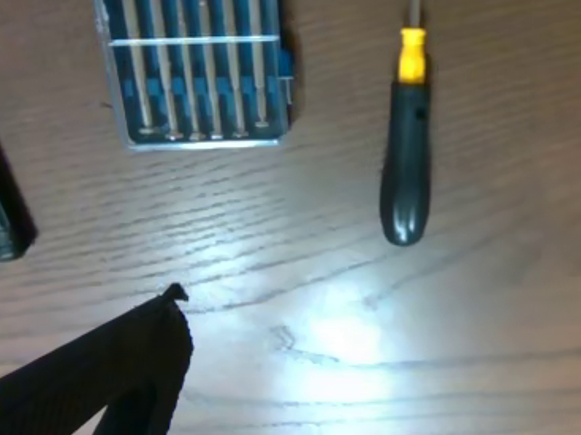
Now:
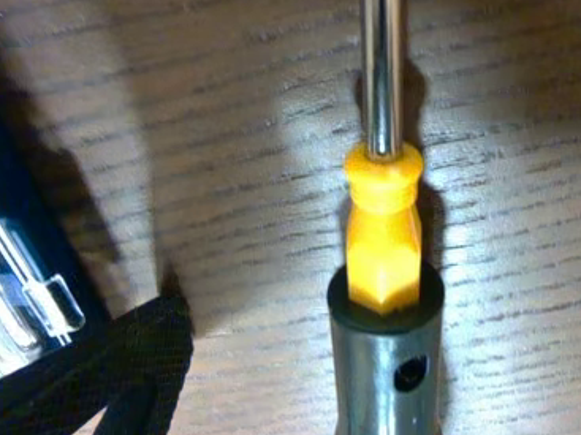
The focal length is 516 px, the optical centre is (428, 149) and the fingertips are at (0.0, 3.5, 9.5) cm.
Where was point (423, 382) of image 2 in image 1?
[425, 117]
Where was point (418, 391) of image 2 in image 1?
[423, 121]
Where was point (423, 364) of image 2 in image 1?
[425, 110]
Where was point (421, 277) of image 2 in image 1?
[425, 71]
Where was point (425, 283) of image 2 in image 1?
[427, 74]
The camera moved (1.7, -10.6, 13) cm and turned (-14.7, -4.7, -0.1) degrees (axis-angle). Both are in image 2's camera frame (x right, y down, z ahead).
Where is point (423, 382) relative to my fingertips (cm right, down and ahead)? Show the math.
In image 1: (425, 117)
Lens distortion: small
Corrected for the turn = (425, 117) rotated by (14.7, 4.7, 0.1) degrees = (469, -21)
Parallax in y = -21 - 382 = -403 px
Pixels from centre = -21 - 149 = -170 px
Depth = (focal length · move down - pixels from centre · move ahead) / parallax = (516 · (-10.6) - (-170) · 13) / (-403) = (-5469.6 - (-2210)) / (-403) = -3259.6 / (-403) = 8.1 cm
Right of the camera = (x - centre x) · depth / focal length = (423 - 428) · 8.1 / 516 = -0.1 cm
Down from the camera = (y - centre y) · depth / focal length = (382 - 149) · 8.1 / 516 = 3.7 cm
Offset = (right, down, depth) - fingertips = (-0.1, 3.7, 8.1) - (0.0, 3.5, 9.5) = (-0.1, 0.2, -1.4) cm
Between the fingers? yes
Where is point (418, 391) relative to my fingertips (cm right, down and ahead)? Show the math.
In image 1: (423, 121)
Lens distortion: small
Corrected for the turn = (423, 121) rotated by (14.7, 4.7, 0.1) degrees = (467, -17)
Parallax in y = -17 - 391 = -408 px
Pixels from centre = -17 - 149 = -166 px
Depth = (focal length · move down - pixels from centre · move ahead) / parallax = (516 · (-10.6) - (-166) · 13) / (-408) = (-5469.6 - (-2158)) / (-408) = -3311.6 / (-408) = 8.1 cm
Right of the camera = (x - centre x) · depth / focal length = (418 - 428) · 8.1 / 516 = -0.2 cm
Down from the camera = (y - centre y) · depth / focal length = (391 - 149) · 8.1 / 516 = 3.8 cm
Offset = (right, down, depth) - fingertips = (-0.2, 3.8, 8.1) - (0.0, 3.5, 9.5) = (-0.2, 0.3, -1.4) cm
Between the fingers? yes
